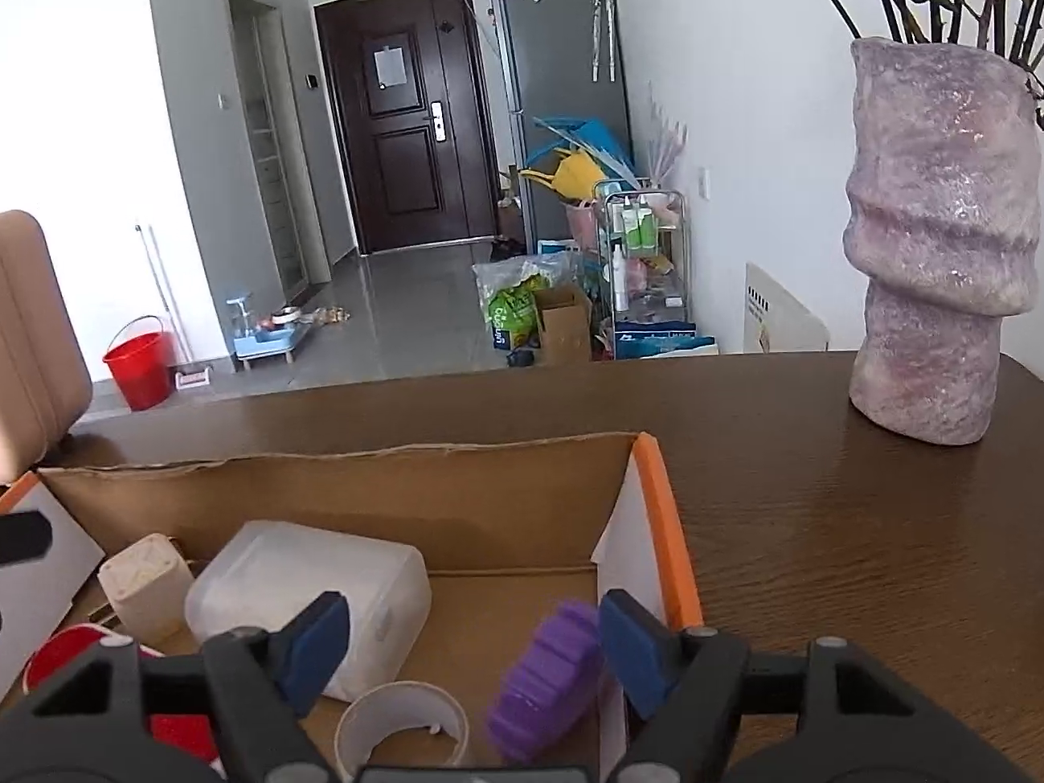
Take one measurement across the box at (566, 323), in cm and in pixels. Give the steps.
Real span ≈ 19.3 cm
Edge pixels: (537, 326), (589, 322)
Apparent span = √((589 - 537)² + (326 - 322)²) = 52 px
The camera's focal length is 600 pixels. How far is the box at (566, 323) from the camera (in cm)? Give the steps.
Depth = focal length · real span / apparent span = 600 · 19.3 / 52 = 222.7 cm
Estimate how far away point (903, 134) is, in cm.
22.5
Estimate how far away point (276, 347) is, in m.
2.758
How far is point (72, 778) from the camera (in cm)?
4.7
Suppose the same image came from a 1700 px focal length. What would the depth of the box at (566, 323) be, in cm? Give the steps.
Depth = focal length · real span / apparent span = 1700 · 19.3 / 52 = 631.0 cm
